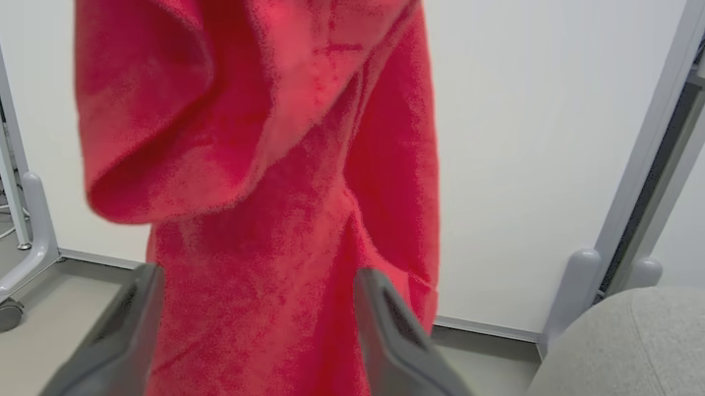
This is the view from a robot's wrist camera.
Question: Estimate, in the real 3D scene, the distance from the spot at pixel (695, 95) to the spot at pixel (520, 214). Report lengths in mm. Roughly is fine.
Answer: Close to 240 millimetres.

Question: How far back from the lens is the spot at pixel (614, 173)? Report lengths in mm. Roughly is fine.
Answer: 707 millimetres from the camera.

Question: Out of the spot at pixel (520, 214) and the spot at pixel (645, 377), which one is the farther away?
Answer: The spot at pixel (520, 214) lies farther out.

